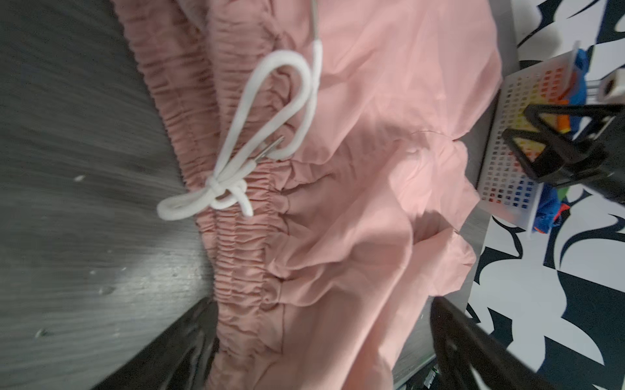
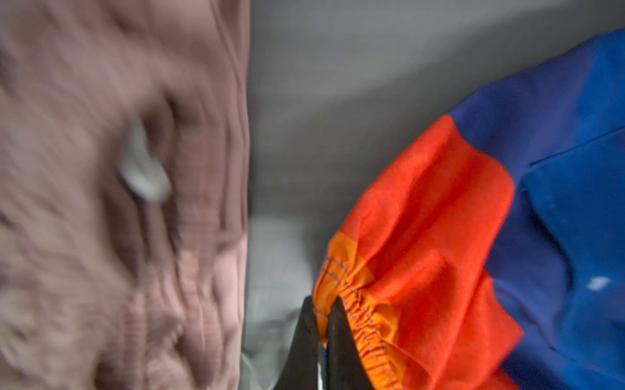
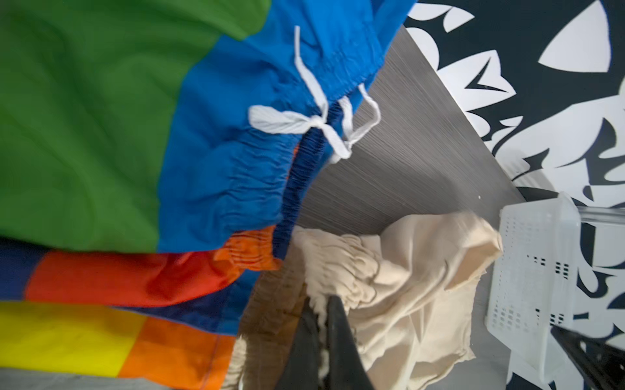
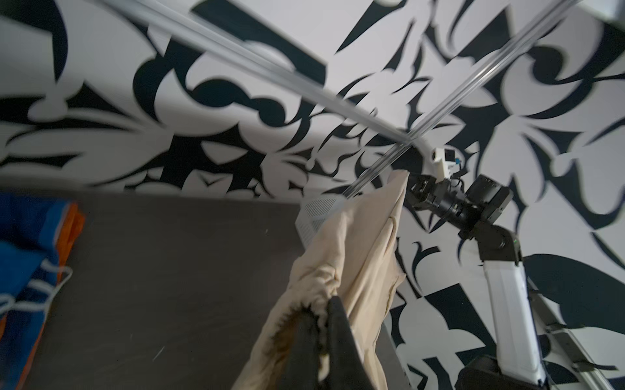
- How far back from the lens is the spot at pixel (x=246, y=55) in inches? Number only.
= 15.3
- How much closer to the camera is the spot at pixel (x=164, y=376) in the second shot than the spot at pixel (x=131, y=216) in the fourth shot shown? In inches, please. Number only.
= 15.6
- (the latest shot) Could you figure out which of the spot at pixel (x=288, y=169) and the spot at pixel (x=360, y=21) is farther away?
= spot at pixel (x=288, y=169)
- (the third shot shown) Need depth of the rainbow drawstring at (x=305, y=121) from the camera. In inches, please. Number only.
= 4.9
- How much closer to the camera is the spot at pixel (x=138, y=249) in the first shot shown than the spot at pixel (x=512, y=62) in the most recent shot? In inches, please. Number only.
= 19.9
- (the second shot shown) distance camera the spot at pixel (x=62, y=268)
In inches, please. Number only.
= 2.8
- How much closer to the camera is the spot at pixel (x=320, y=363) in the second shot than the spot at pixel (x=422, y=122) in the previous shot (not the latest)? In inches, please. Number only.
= 10.6
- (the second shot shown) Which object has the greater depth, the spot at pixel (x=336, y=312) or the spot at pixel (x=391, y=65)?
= spot at pixel (x=391, y=65)
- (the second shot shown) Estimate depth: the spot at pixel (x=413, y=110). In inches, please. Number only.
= 4.7
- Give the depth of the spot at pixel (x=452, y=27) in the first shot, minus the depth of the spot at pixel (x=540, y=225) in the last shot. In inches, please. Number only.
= -11.5
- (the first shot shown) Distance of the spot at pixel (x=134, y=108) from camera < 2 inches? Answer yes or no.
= no
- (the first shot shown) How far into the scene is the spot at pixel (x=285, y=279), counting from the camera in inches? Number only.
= 5.1
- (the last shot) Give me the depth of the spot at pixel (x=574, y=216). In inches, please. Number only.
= 20.2
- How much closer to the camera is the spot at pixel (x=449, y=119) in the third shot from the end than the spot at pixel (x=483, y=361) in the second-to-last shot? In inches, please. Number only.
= 15.7
